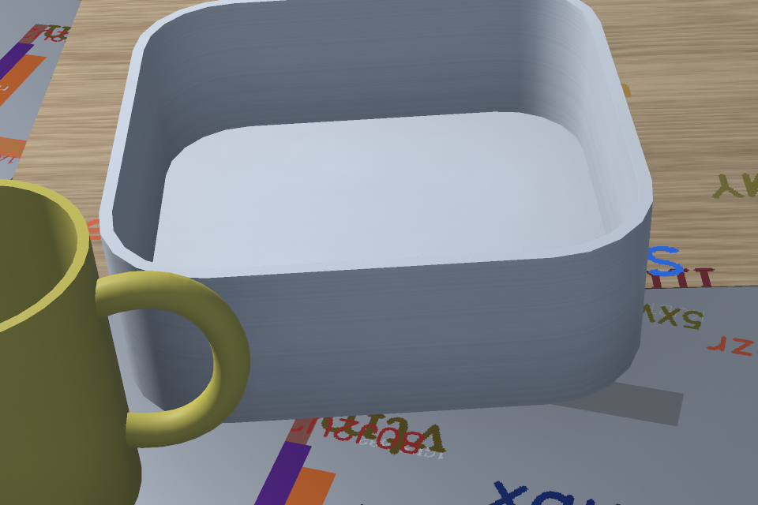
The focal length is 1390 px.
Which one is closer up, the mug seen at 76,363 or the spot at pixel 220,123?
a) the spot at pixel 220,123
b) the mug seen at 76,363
b
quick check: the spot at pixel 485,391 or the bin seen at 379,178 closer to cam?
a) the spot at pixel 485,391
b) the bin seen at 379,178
a
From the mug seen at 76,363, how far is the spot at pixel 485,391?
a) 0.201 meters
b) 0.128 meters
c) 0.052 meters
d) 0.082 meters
b
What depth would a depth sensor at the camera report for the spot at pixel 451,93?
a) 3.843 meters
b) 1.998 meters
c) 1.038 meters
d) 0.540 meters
d
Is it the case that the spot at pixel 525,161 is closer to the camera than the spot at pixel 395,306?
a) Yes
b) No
b
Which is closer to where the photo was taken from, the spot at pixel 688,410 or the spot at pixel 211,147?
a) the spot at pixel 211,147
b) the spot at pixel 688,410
b
